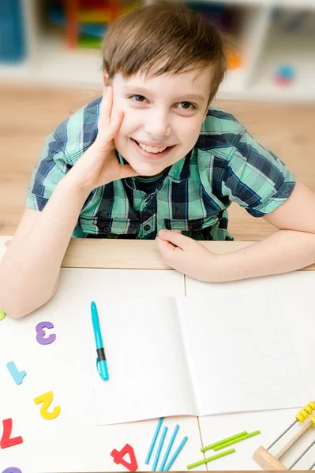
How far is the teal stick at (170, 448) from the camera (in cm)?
64.6
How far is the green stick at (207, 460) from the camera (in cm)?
64.4
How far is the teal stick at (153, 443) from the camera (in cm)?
64.9
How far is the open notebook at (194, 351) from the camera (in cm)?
73.6
